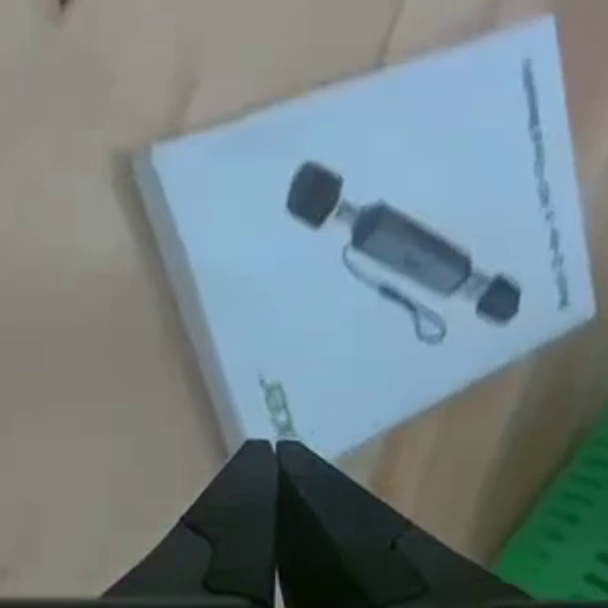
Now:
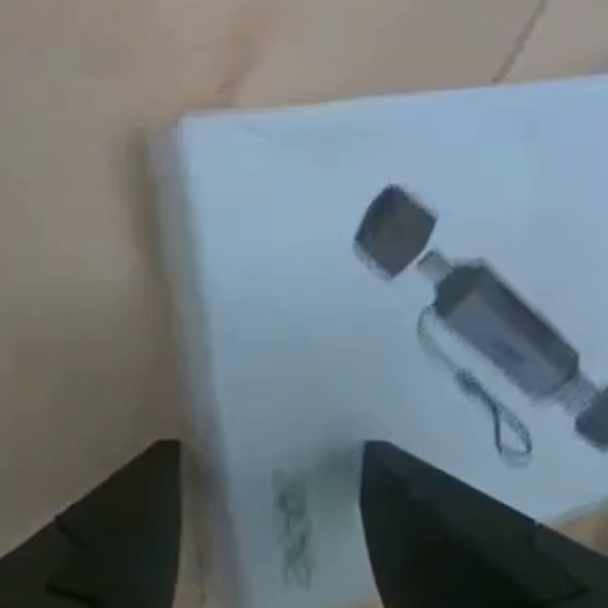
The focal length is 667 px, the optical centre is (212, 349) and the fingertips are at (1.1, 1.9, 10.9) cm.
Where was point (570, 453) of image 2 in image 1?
[475, 330]
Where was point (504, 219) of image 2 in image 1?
[397, 169]
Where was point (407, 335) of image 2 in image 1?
[336, 265]
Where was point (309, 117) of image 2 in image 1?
[240, 128]
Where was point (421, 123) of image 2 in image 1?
[321, 115]
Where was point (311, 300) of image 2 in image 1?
[268, 254]
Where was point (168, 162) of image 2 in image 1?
[149, 180]
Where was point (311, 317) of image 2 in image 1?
[271, 265]
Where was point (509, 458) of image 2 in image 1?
[427, 340]
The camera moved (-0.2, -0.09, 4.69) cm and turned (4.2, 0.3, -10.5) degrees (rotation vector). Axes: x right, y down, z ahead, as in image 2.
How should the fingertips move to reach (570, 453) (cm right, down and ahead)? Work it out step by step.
Match in image 1: (475, 330)
Lens distortion: small
Corrected for the turn = (475, 330) rotated by (-4.2, -0.3, 10.5) degrees = (466, 427)
Shift in x = 466 − 570 = -104 px
Pixels from centre = 466 − 212 = 254 px
Depth = (focal length × move right − pixels from centre × move ahead) / shift = (667 × (-0.2) − 254 × 4.69) / (-104) = (-133.4 − 1191.26) / (-104) = -1324.66 / (-104) = 12.7 cm
Right of the camera = (x − centre x) × depth / focal length = (570 − 212) × 12.7 / 667 = 6.8 cm
Down from the camera = (y − centre y) × depth / focal length = (453 − 349) × 12.7 / 667 = 2.0 cm
Offset = (right, down, depth) − fingertips = (6.8, 2.0, 12.7) − (1.1, 1.9, 10.9) = (5.7, 0.1, 1.8) cm
Between the fingers? no
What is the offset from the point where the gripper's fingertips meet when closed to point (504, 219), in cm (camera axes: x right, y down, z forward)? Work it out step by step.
Match in image 1: (397, 169)
Lens distortion: small
Corrected for the turn = (397, 169) rotated by (-4.2, -0.3, 10.5) degrees = (415, 256)
Shift in x = 415 − 504 = -89 px
Pixels from centre = 415 − 212 = 203 px
Depth = (focal length × move right − pixels from centre × move ahead) / shift = (667 × (-0.2) − 203 × 4.69) / (-89) = (-133.4 − 952.07) / (-89) = -1085.47 / (-89) = 12.2 cm
Right of the camera = (x − centre x) × depth / focal length = (504 − 212) × 12.2 / 667 = 5.3 cm
Down from the camera = (y − centre y) × depth / focal length = (219 − 349) × 12.2 / 667 = -2.4 cm
Offset = (right, down, depth) − fingertips = (5.3, -2.4, 12.2) − (1.1, 1.9, 10.9) = (4.2, -4.3, 1.3) cm
Between the fingers? no
